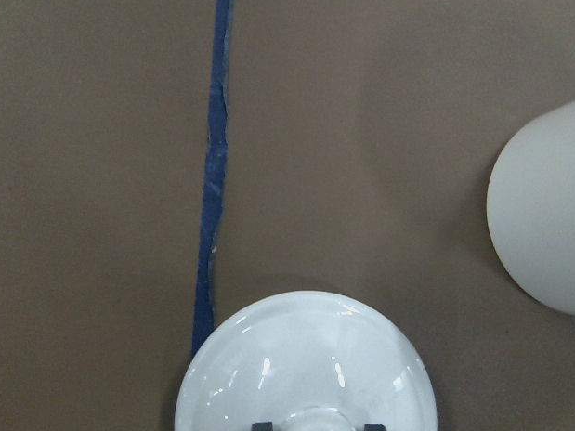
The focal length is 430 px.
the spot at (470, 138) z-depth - 0.203 m
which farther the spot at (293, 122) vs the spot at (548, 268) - the spot at (293, 122)
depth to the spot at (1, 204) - 0.183 m
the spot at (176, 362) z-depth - 0.185 m
